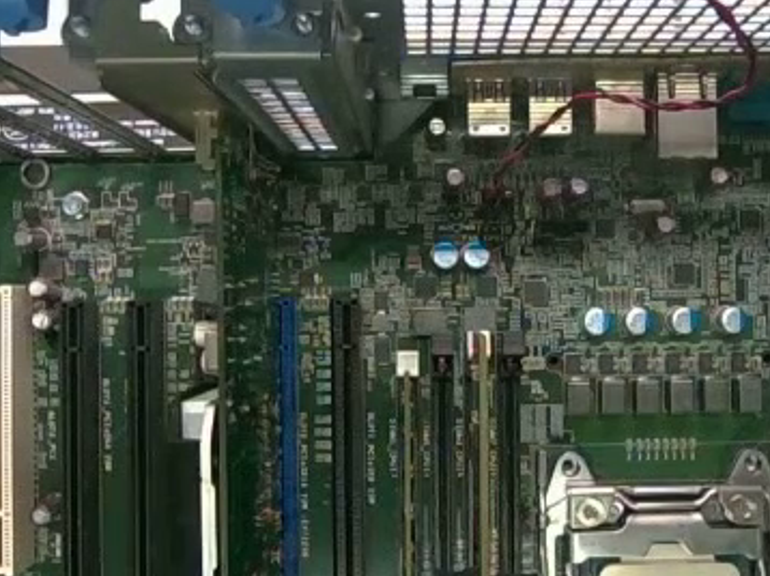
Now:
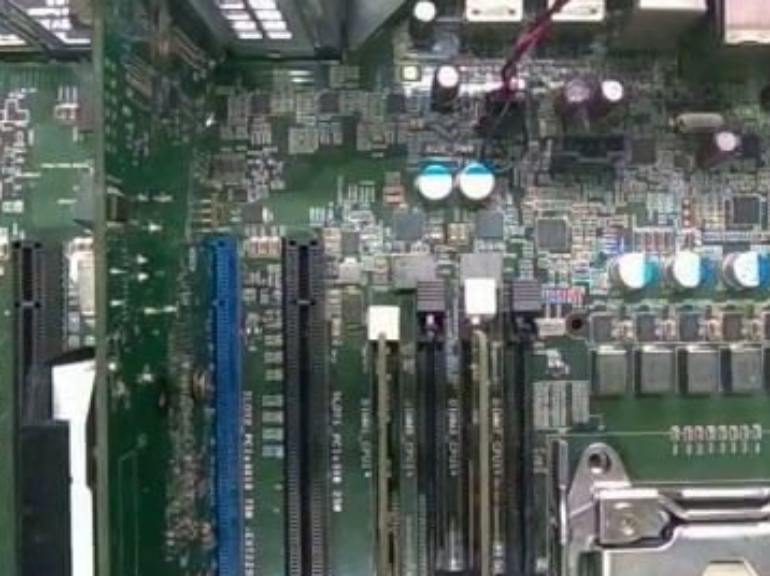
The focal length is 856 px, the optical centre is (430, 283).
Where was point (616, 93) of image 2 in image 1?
[582, 188]
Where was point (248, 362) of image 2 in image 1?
[304, 390]
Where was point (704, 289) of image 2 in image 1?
[651, 334]
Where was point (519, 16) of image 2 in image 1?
[508, 131]
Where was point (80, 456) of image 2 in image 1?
[207, 464]
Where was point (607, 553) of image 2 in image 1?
[576, 535]
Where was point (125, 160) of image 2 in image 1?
[233, 261]
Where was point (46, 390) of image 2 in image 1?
[178, 417]
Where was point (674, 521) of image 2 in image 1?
[627, 511]
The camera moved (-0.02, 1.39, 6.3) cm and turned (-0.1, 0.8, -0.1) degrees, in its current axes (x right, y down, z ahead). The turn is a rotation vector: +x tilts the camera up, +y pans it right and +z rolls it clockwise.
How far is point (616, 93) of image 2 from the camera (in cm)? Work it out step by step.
Match in image 1: (582, 188)
Lens distortion: small
Without the rotation = (582, 188) rotated by (0.1, -0.8, 0.1) degrees = (570, 187)
Disparity in y = 187 − 93 = 94 px
Pixels from centre = 187 − 283 = -96 px
Depth = (focal length × move down − pixels from centre × move ahead) / disparity = (856 × 1.39 − (-96) × 6.3) / 94 = (1189.84 − (-604.8)) / 94 = 1794.64 / 94 = 19.1 cm
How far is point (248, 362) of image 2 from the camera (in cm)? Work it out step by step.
Match in image 1: (304, 390)
Lens distortion: small
Without the rotation = (304, 390) rotated by (0.1, -0.8, 0.1) degrees = (292, 388)
Disparity in x = 292 − 248 = 44 px
Pixels from centre = 292 − 430 = -138 px
Depth = (focal length × move right − pixels from centre × move ahead) / disparity = (856 × (-0.02) − (-138) × 6.3) / 44 = (-17.12 − (-869.4)) / 44 = 852.28 / 44 = 19.4 cm
